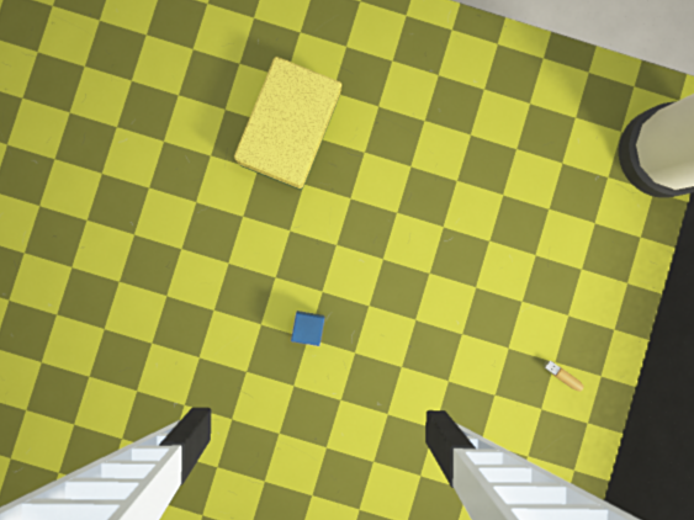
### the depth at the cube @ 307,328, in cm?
44.2 cm.

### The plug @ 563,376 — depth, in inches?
18.5 in.

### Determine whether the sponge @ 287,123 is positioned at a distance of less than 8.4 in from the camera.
No.

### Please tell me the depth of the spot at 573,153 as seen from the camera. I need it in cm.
49.0 cm.

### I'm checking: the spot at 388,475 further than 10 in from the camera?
Yes.

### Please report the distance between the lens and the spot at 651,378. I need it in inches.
29.0 in.

